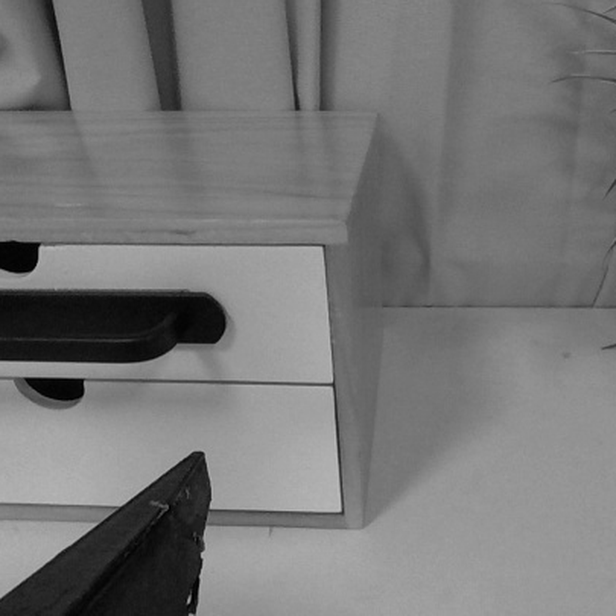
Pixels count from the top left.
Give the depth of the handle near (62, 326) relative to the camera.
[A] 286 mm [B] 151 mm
[A]
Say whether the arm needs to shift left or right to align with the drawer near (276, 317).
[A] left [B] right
[A]
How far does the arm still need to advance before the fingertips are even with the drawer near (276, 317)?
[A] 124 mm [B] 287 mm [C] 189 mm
[C]
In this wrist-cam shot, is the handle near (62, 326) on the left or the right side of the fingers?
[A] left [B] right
[A]
